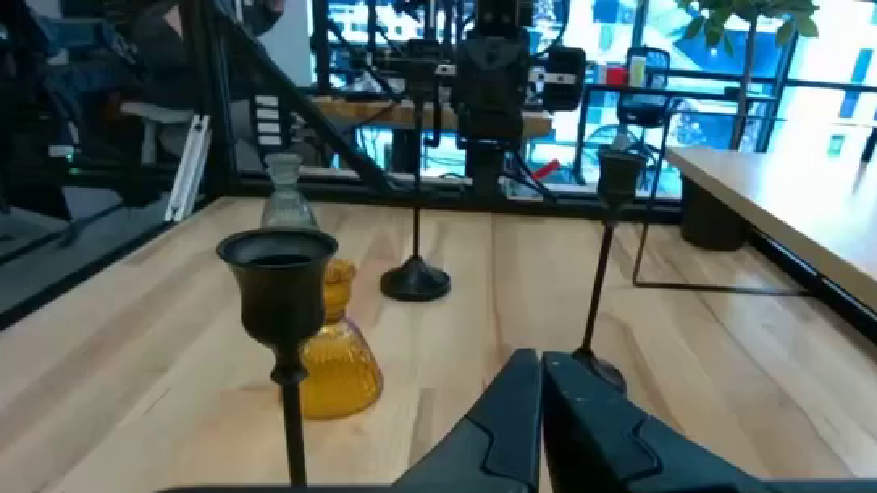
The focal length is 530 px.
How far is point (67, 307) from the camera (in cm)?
42.9
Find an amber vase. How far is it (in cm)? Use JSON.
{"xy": [339, 388], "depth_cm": 33.6}
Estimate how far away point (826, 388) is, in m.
0.407
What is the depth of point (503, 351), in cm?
42.2
